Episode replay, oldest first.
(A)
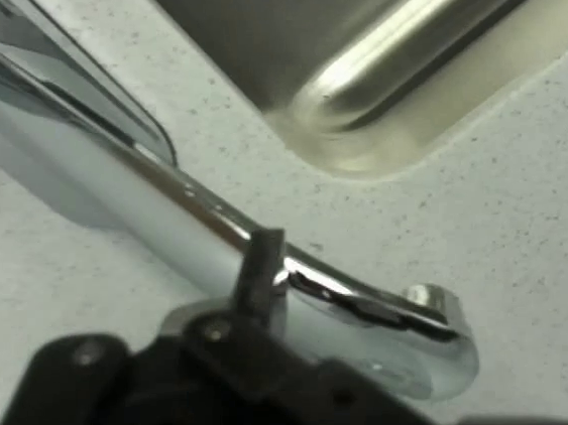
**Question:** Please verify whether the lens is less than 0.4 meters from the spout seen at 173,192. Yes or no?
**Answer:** Yes

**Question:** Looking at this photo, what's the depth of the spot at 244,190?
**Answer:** 0.337 meters or so.

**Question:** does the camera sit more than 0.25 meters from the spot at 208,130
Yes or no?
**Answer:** Yes

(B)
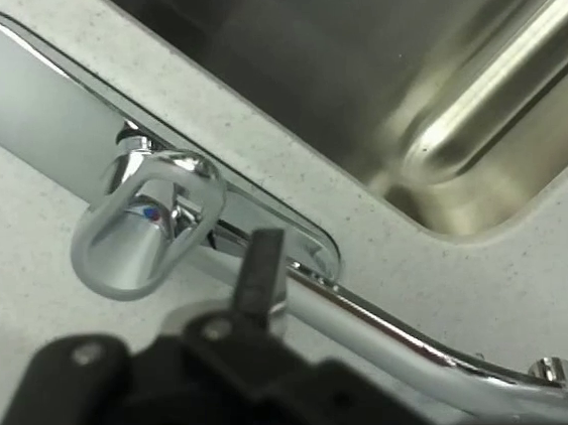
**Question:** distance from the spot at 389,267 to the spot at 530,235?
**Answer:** Roughly 0.087 meters in a straight line.

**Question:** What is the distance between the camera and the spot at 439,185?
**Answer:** I'd say 0.543 meters.

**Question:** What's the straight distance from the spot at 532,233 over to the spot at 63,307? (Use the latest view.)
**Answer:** Estimated: 0.286 meters.

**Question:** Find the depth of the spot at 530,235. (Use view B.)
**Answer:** About 0.442 meters from the camera.

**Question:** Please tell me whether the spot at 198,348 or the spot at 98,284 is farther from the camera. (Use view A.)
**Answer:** The spot at 98,284 is the farther one.

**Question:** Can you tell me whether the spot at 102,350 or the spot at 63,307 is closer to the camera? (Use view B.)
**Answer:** The spot at 102,350 is closer.

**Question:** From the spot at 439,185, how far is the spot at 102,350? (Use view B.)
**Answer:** Just about 0.455 meters.

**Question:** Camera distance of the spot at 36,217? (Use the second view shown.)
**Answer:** Approximately 0.427 meters.

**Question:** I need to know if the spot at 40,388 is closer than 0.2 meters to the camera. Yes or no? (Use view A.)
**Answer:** Yes

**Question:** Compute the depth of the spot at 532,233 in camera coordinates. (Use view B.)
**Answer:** About 0.441 meters.

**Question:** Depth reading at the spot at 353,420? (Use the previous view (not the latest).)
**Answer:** Looks like 0.090 meters.

